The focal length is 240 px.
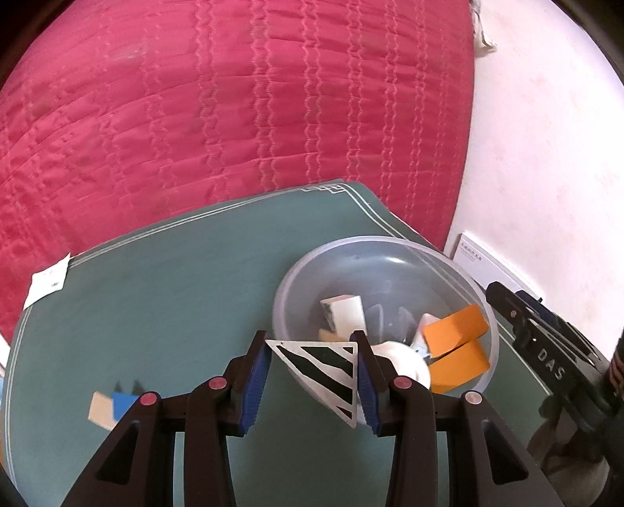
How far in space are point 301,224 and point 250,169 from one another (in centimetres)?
17.0

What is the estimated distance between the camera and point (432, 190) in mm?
668

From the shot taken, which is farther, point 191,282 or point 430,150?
point 430,150

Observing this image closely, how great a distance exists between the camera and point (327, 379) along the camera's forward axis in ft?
0.309

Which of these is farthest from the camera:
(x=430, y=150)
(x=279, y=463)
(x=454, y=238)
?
(x=454, y=238)

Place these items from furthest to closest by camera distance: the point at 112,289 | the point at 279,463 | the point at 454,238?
the point at 454,238 → the point at 112,289 → the point at 279,463

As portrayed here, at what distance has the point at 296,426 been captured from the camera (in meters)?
0.158

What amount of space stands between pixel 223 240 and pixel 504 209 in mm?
819

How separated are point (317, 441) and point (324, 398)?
0.103 m

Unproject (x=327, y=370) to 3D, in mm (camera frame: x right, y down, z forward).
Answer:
(7, 50, 96)

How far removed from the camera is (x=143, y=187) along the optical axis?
36.5 centimetres

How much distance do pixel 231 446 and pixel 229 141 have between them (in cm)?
45.5

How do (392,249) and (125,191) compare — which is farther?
(125,191)

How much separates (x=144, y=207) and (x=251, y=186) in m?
0.221

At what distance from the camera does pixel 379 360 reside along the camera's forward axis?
89 mm

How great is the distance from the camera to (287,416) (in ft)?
0.541

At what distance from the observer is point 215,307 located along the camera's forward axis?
255 millimetres

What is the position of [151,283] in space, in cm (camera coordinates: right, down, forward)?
(-22.2, 3.7, 28.0)

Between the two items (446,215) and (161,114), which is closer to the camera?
(161,114)

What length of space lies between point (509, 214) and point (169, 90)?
0.946 m

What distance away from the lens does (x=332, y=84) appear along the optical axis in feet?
1.325

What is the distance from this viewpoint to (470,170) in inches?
26.76

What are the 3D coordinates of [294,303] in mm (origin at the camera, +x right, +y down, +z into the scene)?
(-16, 47, 225)
